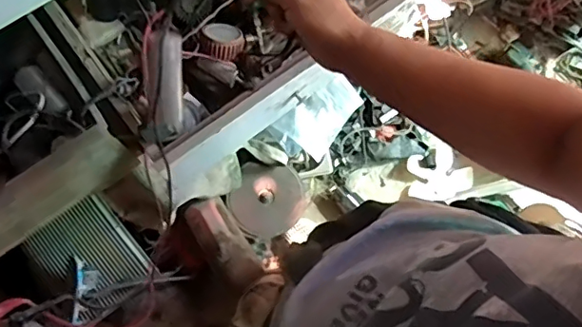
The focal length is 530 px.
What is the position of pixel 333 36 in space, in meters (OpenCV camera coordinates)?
(0.038, -0.113, 0.472)

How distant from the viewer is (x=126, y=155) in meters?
0.78

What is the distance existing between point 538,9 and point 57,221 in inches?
50.45

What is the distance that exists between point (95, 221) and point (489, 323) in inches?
41.23

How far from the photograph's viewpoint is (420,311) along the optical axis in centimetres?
25.8

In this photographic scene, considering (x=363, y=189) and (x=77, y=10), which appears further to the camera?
(x=363, y=189)

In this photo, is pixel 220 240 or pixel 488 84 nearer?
pixel 488 84

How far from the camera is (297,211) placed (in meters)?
1.27

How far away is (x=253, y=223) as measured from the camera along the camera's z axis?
4.198 ft

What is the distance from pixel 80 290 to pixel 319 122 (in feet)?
2.13

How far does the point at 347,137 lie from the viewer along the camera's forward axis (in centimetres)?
134.8

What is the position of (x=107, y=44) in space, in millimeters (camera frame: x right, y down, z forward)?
(-296, -193, 859)

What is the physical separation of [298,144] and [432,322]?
0.99 metres

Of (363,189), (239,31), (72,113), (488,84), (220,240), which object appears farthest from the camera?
(363,189)

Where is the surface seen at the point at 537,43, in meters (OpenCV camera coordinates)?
(0.684, -0.334, 1.474)

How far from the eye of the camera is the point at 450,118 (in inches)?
17.47

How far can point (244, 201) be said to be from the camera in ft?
4.14

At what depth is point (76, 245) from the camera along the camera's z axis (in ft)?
3.73

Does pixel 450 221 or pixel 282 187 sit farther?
pixel 282 187

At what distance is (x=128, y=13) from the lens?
0.88 metres

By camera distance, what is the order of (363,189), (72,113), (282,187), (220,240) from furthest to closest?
1. (363,189)
2. (282,187)
3. (220,240)
4. (72,113)

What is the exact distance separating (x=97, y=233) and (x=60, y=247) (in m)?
0.09

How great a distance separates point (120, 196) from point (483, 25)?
1041 mm
